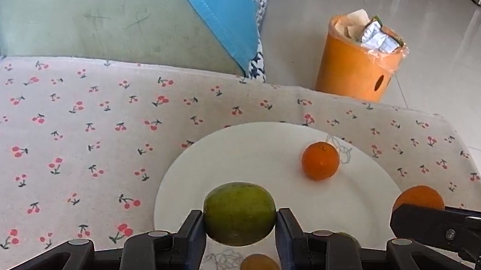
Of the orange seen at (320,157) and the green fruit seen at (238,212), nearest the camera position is the green fruit.
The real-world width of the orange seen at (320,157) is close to 3 cm.
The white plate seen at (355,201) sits 30 cm from the camera.
